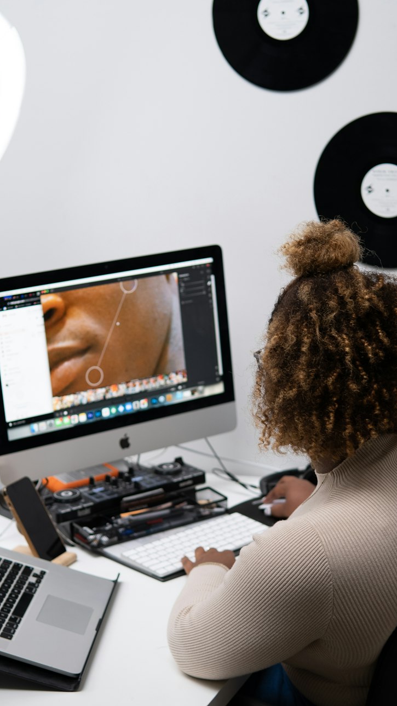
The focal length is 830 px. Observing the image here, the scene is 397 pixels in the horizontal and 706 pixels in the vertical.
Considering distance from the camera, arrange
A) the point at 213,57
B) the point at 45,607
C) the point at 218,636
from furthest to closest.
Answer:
the point at 213,57 > the point at 45,607 > the point at 218,636

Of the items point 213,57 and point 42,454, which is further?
point 213,57

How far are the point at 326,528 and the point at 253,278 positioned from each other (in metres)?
1.18

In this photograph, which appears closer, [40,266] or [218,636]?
[218,636]

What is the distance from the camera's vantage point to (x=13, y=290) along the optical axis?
1597 mm

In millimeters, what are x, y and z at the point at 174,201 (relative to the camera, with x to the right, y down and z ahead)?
(-59, -374, 2084)

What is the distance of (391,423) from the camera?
102 centimetres

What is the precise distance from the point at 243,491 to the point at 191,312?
1.41ft

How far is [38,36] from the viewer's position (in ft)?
6.78

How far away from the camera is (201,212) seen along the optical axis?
81.7 inches

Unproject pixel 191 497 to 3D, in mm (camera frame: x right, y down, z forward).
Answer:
(-16, 317, 1804)

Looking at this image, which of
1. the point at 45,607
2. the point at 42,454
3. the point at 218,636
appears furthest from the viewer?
the point at 42,454

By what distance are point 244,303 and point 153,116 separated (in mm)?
507

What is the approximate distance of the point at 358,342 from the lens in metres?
1.00

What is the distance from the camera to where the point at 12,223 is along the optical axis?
85.3 inches

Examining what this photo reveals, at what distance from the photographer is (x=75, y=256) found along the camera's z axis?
85.2 inches

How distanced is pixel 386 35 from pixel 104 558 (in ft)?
4.27

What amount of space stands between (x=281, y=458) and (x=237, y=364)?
0.86 ft

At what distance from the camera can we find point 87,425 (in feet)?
5.63

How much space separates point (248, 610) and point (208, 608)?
9 cm

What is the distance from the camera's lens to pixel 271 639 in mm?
985

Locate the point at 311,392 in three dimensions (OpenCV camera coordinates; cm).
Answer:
(14, 5, 101)
